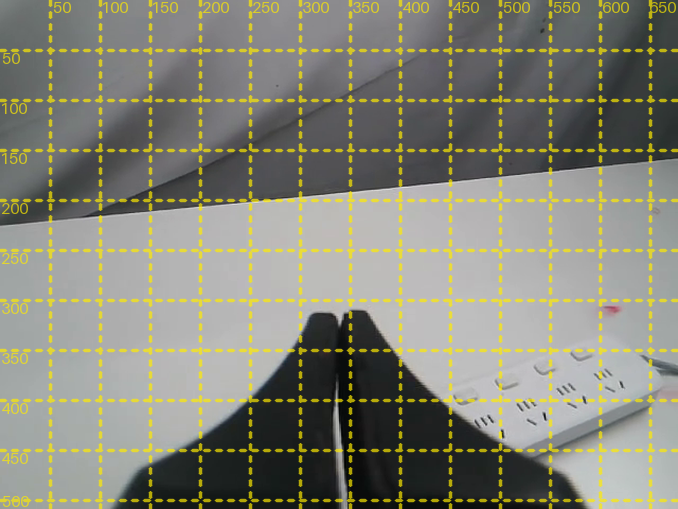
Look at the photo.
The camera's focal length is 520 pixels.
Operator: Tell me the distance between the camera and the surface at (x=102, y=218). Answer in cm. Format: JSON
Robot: {"value_cm": 66.9}
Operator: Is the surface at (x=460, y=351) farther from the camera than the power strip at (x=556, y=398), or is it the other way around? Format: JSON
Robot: {"value": "surface at (x=460, y=351)"}
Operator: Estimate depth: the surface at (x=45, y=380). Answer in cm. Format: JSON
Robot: {"value_cm": 46.8}
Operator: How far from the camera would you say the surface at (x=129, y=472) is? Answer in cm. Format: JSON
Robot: {"value_cm": 40.2}
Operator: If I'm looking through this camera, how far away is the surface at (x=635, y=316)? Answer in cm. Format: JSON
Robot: {"value_cm": 56.8}
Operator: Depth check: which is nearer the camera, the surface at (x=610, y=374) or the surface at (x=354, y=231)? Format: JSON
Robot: {"value": "surface at (x=610, y=374)"}
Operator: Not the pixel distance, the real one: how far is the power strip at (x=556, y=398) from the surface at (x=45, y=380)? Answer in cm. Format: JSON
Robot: {"value_cm": 44.3}
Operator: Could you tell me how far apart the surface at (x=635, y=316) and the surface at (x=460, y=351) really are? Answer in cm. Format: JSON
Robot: {"value_cm": 20.9}
